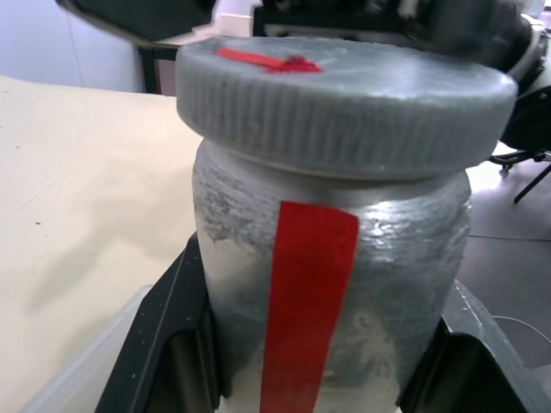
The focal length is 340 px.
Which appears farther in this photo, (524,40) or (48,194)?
(48,194)

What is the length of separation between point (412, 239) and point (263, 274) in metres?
0.025

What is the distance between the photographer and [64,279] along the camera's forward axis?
0.240m

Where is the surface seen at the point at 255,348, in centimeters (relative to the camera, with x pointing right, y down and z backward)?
(-0.4, 2.4, -5.9)

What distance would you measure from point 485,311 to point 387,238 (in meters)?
0.029

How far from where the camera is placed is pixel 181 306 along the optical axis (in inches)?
2.43

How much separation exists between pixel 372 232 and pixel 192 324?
3.4 cm

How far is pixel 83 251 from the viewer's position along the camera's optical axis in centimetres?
26.5

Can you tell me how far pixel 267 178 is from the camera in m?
0.054

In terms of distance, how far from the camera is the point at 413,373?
6.4 cm

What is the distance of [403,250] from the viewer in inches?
2.12

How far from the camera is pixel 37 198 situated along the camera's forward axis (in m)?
0.319

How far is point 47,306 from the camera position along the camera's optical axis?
0.716 ft

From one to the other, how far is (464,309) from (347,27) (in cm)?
8.1

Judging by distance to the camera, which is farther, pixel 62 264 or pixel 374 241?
pixel 62 264

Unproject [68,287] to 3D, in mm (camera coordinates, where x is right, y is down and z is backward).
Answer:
(-144, 56, -233)

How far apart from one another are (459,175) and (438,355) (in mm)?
33

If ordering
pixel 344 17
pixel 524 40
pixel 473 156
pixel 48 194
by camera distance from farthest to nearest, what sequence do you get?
pixel 48 194
pixel 524 40
pixel 344 17
pixel 473 156

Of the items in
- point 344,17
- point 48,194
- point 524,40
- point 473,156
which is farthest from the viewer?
point 48,194

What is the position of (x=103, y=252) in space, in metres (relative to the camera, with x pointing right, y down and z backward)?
(-0.136, 0.036, -0.266)

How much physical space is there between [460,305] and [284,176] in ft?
0.141

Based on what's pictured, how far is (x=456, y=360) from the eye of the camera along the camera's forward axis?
6.0cm
